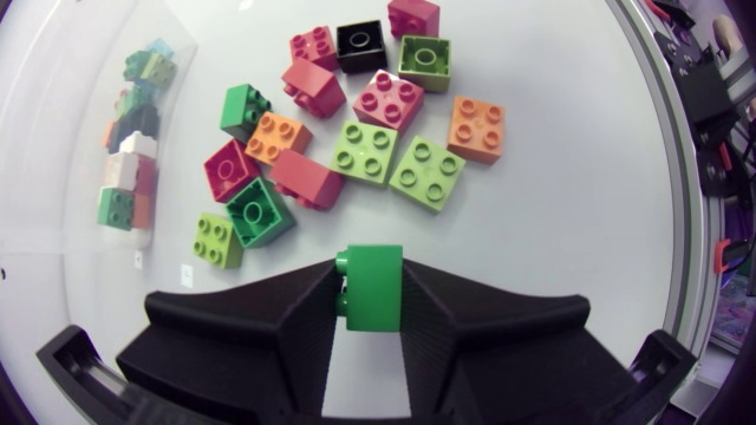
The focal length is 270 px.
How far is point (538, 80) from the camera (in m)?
0.154
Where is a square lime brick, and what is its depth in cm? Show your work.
Position in the image: (429, 169)
Edge pixels: (400, 159), (452, 187)
Span in the image = √((452 - 400)² + (187 - 159)²) = 59 px
Real span ≈ 3.1 cm
Depth = focal length × real span / span in the image = 270 × 3.1 / 59 = 14.2 cm
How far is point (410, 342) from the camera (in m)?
0.070
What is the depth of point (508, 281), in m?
0.138
